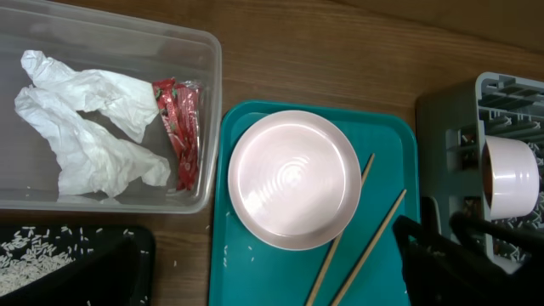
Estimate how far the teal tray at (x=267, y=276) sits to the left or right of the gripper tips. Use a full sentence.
The left-right offset of the teal tray at (x=267, y=276) with respect to the end effector is 7 millimeters left.
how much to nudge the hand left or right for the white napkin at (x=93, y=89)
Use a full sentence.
To line the gripper up with the white napkin at (x=93, y=89), it needs to move 205 millimeters left.
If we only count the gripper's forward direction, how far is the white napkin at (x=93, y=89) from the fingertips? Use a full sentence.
Measured along the approach axis, the fingertips are short of the white napkin at (x=93, y=89) by 243 millimeters.
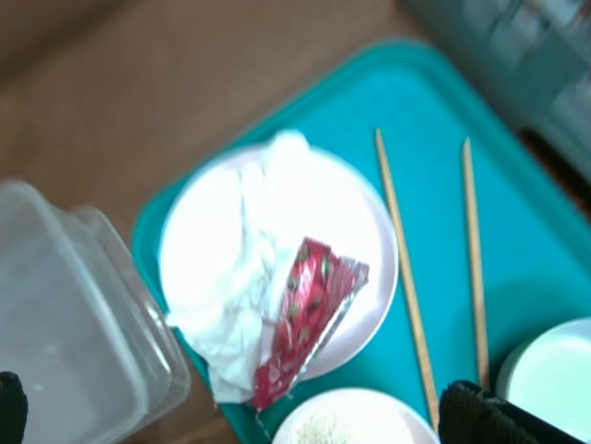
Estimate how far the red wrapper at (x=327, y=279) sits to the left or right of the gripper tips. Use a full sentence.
The left-right offset of the red wrapper at (x=327, y=279) with respect to the end effector is 72 millimeters right.
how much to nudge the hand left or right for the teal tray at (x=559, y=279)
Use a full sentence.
To line the gripper up with the teal tray at (x=559, y=279), it needs to move 247 millimeters right.
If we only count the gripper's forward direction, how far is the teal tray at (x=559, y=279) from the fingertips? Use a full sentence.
Measured along the approach axis, the fingertips are short of the teal tray at (x=559, y=279) by 211 millimeters.
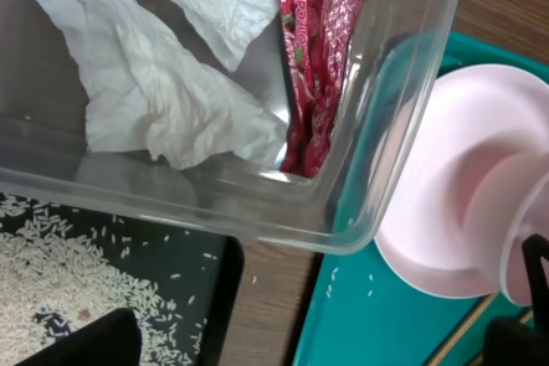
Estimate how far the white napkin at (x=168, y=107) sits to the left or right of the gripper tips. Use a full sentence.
The left-right offset of the white napkin at (x=168, y=107) with respect to the end effector is 86 millimeters left.
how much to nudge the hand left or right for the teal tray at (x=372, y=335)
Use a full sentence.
To line the gripper up with the teal tray at (x=372, y=335), it needs to move 50 millimeters right.
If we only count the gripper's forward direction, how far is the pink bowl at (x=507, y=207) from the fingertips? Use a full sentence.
Measured along the approach axis, the fingertips are short of the pink bowl at (x=507, y=207) by 175 millimeters.
